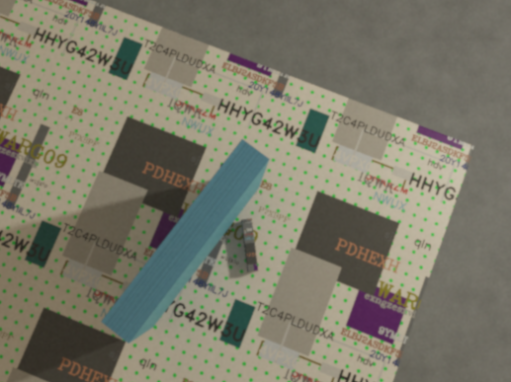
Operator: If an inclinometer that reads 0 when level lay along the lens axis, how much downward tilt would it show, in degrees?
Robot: 81 degrees.
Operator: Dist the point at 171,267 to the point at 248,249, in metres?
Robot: 0.18 metres.
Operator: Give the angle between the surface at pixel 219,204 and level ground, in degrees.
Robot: 0 degrees.
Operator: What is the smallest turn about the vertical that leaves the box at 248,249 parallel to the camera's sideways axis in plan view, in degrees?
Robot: 83 degrees.
